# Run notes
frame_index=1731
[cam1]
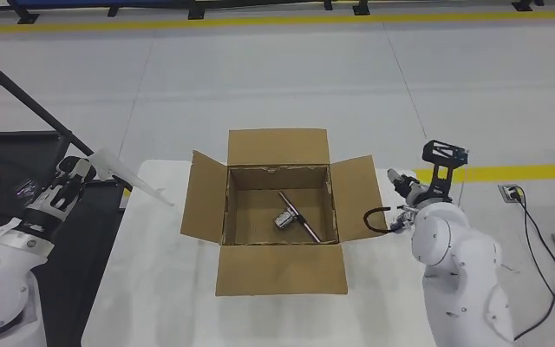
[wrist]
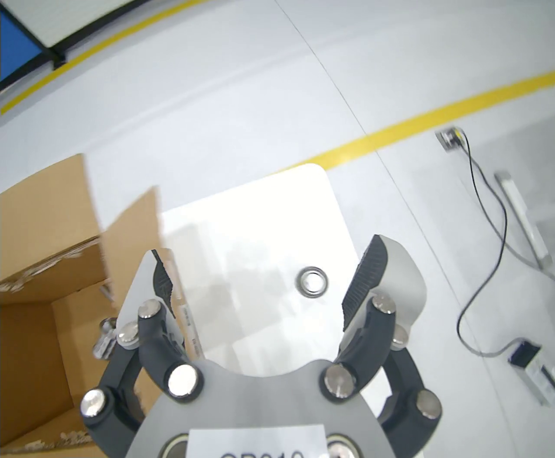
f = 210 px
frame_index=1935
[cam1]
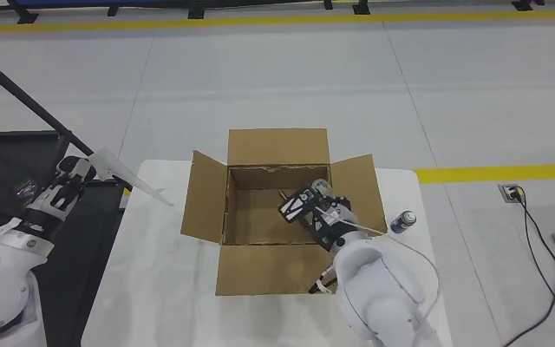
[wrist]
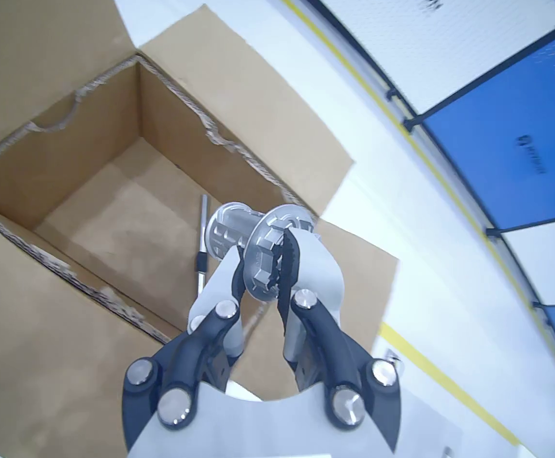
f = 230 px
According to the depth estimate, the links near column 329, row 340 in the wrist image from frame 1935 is 7.4 centimeters from the camera.
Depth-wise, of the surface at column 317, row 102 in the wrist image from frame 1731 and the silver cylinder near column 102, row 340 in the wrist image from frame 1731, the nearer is the silver cylinder near column 102, row 340 in the wrist image from frame 1731.
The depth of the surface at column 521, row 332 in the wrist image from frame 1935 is 211.1 centimeters.
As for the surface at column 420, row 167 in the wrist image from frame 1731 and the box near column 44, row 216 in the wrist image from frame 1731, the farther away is the surface at column 420, row 167 in the wrist image from frame 1731.
